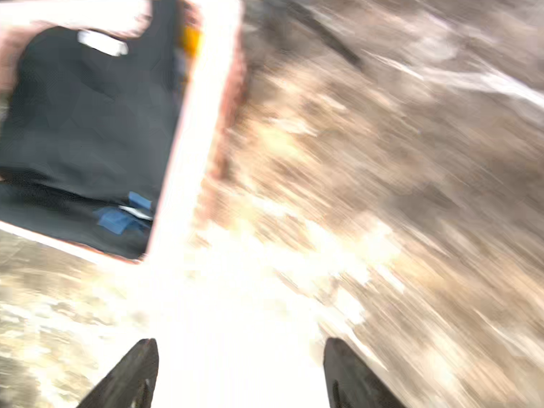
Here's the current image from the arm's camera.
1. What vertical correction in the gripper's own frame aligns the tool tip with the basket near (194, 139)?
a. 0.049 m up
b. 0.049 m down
a
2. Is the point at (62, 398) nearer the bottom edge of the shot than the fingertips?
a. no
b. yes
b
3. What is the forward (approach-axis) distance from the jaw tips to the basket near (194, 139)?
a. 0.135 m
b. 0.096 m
a
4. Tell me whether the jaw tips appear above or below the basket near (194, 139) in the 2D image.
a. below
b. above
a
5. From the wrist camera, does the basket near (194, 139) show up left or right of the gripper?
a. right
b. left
b
